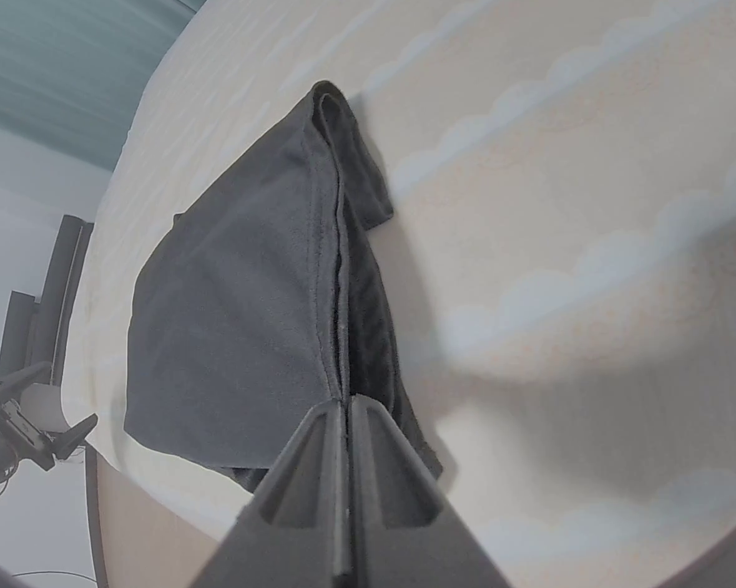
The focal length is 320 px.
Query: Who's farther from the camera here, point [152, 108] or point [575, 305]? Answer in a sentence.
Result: Of point [152, 108] and point [575, 305], the camera is farther from point [152, 108].
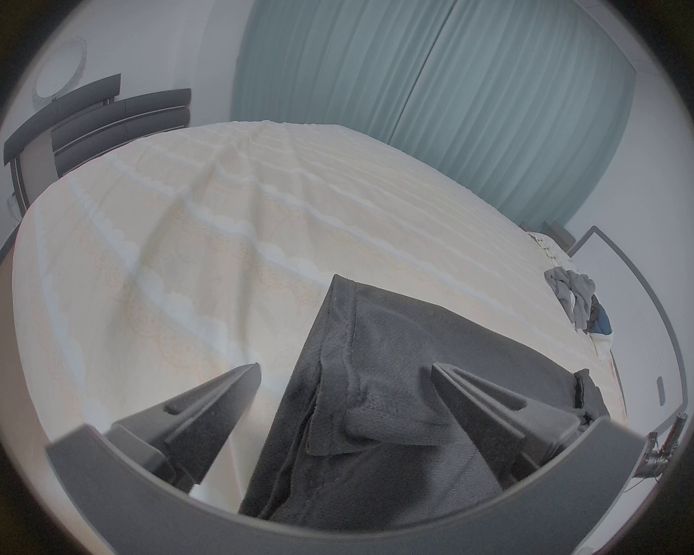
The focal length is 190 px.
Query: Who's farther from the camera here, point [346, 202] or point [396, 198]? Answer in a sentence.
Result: Of point [346, 202] and point [396, 198], the camera is farther from point [396, 198].
